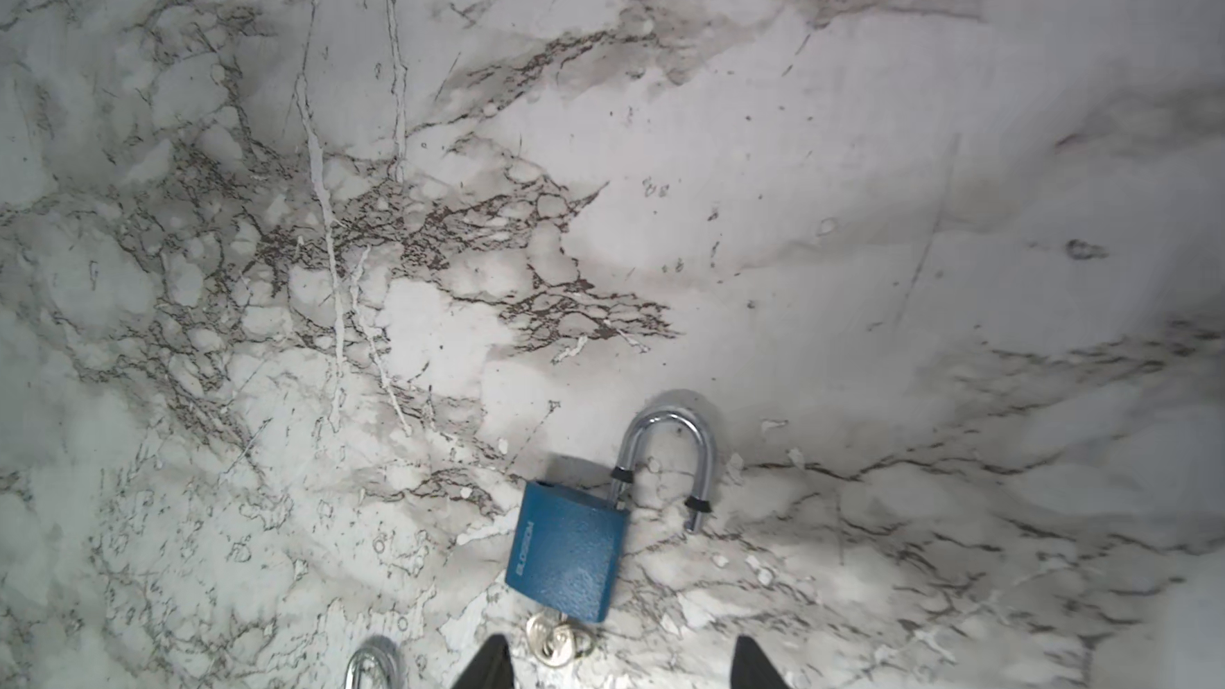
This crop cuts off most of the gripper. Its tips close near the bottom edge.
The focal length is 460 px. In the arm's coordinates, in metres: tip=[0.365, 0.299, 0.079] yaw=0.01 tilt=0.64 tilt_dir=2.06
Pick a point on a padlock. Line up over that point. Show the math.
Padlock: at (572, 524)
Where the gripper would land: (681, 579)
Offset right in the image ≈ -0.033 m
Offset up in the image ≈ 0.017 m
Image right, in the arm's axes = (cos(yaw), sin(yaw)) = (cos(0.01), sin(0.01)) = (1.000, 0.010)
Image up, in the arm's axes = (-sin(yaw), cos(yaw)) = (-0.010, 1.000)
Move = offset right · image right + offset up · image up = -0.033 · (1.000, 0.010) + 0.017 · (-0.010, 1.000) = (-0.033, 0.017) m
Target = tip + move = (0.365, 0.299) + (-0.033, 0.017) = (0.332, 0.316) m
Distance to move = √((-0.033)² + 0.017²) = 0.037 m
Already lined up (within 0.02 m)? 0.037 ≥ 0.02, so no
